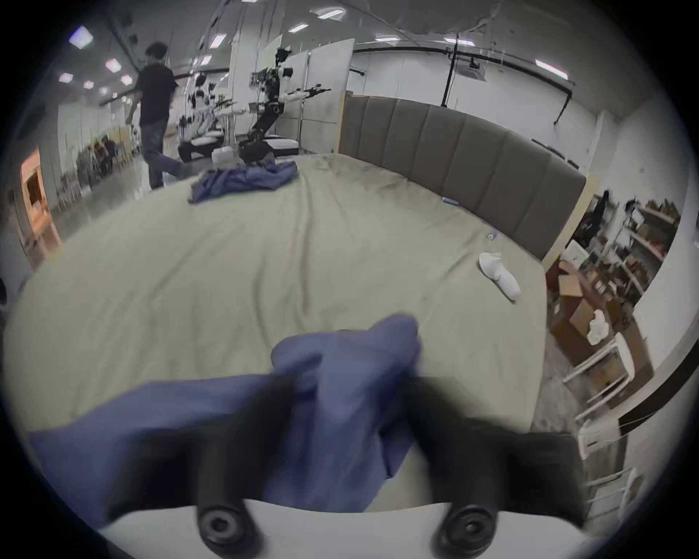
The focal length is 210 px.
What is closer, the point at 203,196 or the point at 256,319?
the point at 256,319

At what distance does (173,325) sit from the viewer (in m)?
0.20

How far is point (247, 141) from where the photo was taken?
6.142 feet

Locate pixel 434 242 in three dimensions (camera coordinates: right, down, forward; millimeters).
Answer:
(193, -86, 444)

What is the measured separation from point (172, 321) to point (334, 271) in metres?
0.25

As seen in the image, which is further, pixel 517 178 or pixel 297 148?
pixel 297 148

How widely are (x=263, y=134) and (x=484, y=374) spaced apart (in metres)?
2.75

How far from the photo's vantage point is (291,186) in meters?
0.56

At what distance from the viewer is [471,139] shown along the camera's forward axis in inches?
21.36

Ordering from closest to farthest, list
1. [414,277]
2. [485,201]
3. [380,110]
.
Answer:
1. [414,277]
2. [485,201]
3. [380,110]

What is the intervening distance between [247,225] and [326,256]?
0.19 meters

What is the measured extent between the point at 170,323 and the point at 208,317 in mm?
59

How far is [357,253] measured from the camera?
1.207 feet

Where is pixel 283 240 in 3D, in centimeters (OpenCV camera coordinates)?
(-12.1, -7.3, 36.1)

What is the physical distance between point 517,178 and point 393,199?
45.3cm

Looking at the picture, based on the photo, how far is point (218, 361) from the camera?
187 mm

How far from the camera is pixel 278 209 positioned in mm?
448

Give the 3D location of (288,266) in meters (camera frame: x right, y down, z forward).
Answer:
(-0.096, -0.022, 0.314)

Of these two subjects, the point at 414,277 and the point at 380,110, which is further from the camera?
the point at 380,110

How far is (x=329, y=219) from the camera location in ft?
1.45

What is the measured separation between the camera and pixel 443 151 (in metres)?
0.64

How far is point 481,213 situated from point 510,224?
11.8 cm

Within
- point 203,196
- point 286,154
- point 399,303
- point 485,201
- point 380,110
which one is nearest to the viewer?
point 399,303
